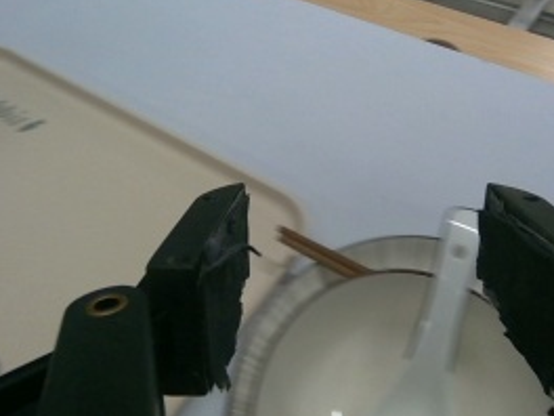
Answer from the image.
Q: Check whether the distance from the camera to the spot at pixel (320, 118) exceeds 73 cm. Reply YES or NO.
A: NO
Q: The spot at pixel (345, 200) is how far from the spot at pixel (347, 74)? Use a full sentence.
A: The distance of the spot at pixel (347, 74) from the spot at pixel (345, 200) is about 13.7 cm.
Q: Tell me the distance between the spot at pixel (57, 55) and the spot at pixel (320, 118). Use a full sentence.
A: A string stretched from the spot at pixel (57, 55) to the spot at pixel (320, 118) would measure 26.4 cm.
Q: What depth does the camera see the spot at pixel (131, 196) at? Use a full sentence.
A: In camera coordinates, the spot at pixel (131, 196) has a depth of 33.2 cm.
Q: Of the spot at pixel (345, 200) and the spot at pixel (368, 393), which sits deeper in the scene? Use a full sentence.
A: Looking at the spot at pixel (345, 200) and the spot at pixel (368, 393), the one further back is the spot at pixel (345, 200).
